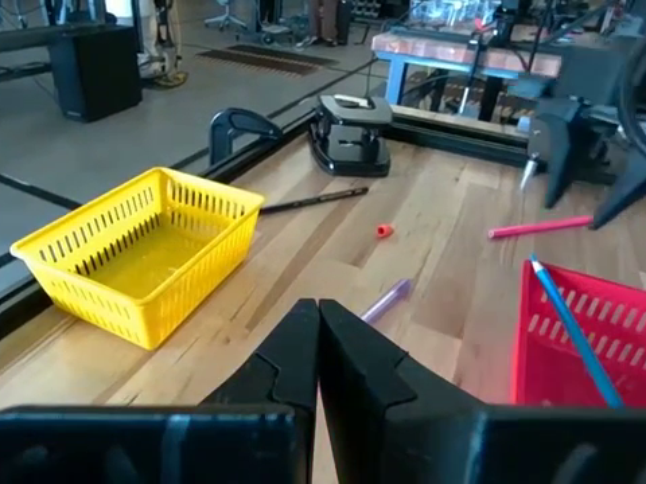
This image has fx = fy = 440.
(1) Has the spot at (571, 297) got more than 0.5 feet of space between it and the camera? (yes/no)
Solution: Yes.
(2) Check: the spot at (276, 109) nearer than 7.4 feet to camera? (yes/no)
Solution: No.
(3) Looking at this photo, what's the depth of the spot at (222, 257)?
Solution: Roughly 1.0 feet.
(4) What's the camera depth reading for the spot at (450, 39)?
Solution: Roughly 5.1 feet.
